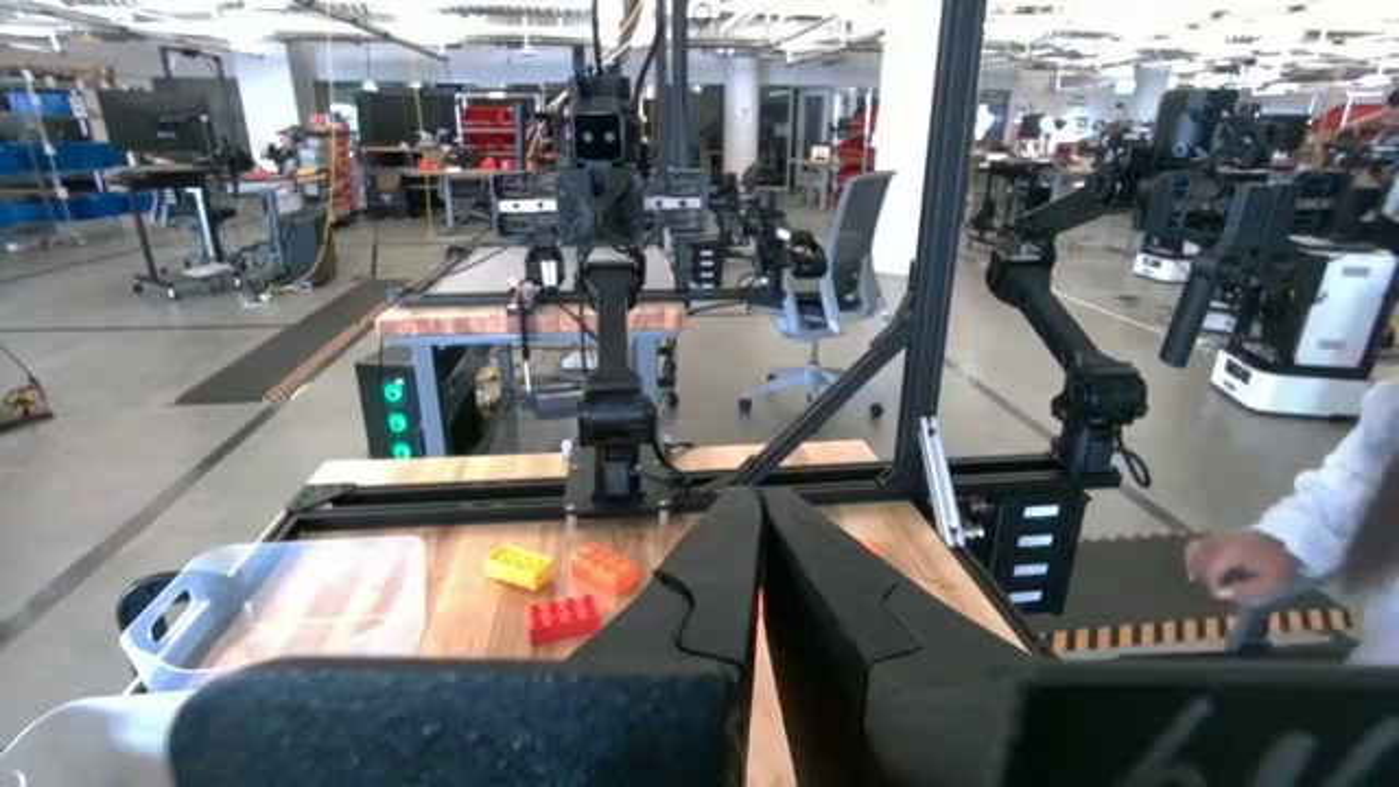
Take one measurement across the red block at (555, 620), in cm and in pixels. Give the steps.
Actual size ≈ 6.2 cm
Edge pixels: (527, 626), (598, 612)
Apparent size = sqrt((598 - 527)^2 + (626 - 612)^2) = 72 px
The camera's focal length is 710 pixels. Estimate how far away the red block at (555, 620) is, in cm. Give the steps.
Depth = focal length * actual size / apparent size = 710 * 6.2 / 72 = 61.1 cm
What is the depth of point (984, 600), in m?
0.680
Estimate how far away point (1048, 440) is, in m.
2.913
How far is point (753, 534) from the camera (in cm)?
8.7
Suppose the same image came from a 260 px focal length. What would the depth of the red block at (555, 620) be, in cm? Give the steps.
Depth = focal length * actual size / apparent size = 260 * 6.2 / 72 = 22.4 cm
